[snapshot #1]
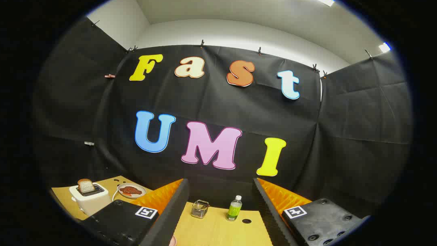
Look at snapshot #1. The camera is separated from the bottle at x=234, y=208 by 53.1 cm.
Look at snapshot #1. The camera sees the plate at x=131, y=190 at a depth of 61.0 cm.
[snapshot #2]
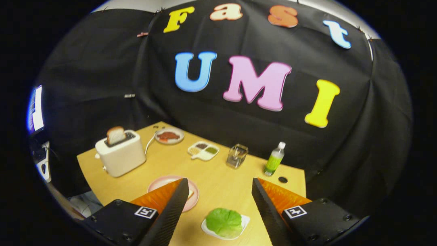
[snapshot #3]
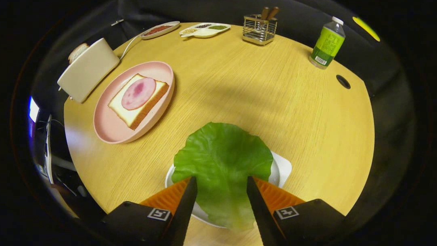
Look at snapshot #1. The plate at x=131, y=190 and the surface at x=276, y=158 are 99.2 cm apart.
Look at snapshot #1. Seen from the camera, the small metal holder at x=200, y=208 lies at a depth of 55.3 cm.
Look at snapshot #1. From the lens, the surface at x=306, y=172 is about 73.4 cm away.
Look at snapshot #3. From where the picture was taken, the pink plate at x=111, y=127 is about 19.9 cm away.
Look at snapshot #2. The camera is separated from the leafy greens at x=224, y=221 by 30.0 cm.
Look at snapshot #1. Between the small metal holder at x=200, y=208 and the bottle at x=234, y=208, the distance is 18.1 cm.
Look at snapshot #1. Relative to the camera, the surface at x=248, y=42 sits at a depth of 94.6 cm.
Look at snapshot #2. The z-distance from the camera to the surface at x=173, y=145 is 76.4 cm.
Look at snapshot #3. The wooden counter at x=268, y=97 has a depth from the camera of 21.9 cm.
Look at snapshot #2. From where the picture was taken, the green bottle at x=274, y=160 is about 55.1 cm away.
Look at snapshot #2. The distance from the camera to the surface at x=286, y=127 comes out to 69.8 cm.
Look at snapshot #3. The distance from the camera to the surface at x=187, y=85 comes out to 24.8 cm.
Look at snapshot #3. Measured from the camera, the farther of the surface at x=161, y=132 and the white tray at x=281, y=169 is the surface at x=161, y=132.
